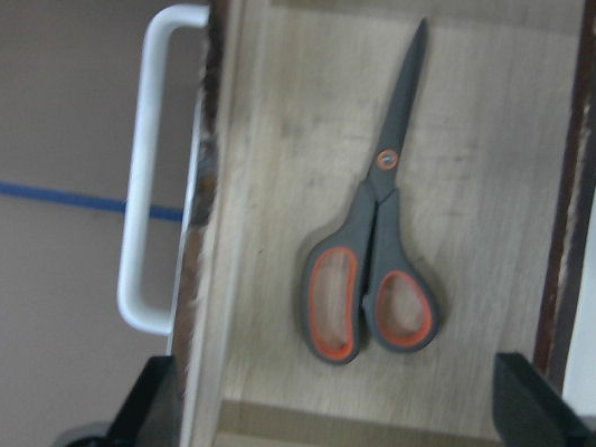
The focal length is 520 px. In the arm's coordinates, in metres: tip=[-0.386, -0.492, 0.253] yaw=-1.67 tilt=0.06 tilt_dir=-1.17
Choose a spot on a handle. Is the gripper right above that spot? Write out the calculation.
Handle: at (398, 302)
Spot straight below the gripper: (299, 262)
Gap right in the picture ~ 0.056 m
Gap up in the picture ~ -0.023 m
Picture right, in the arm's axes = (cos(yaw), sin(yaw)) = (cos(-1.67), sin(-1.67)) = (-0.099, -0.995)
Picture up, in the arm's axes = (-sin(yaw), cos(yaw)) = (0.995, -0.099)
Move = gap right * picture right + gap up * picture up = 0.056 * (-0.099, -0.995) + (-0.023) * (0.995, -0.099) = (-0.028, -0.053) m
Goal = tip + move = (-0.386, -0.492) + (-0.028, -0.053) = (-0.414, -0.545) m
Distance to move = sqrt((-0.028)**2 + (-0.053)**2) = 0.060 m
Lined up (within 0.02 m)? 0.060 >= 0.02, so no
